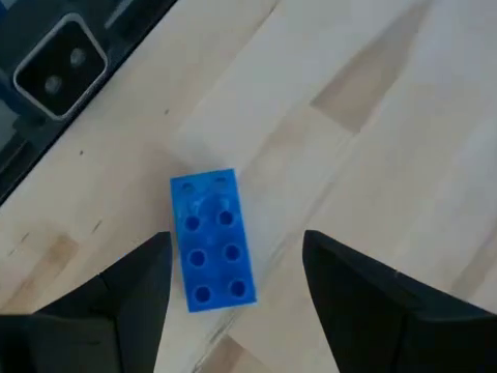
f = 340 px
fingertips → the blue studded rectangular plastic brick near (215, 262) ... 0.051 m.
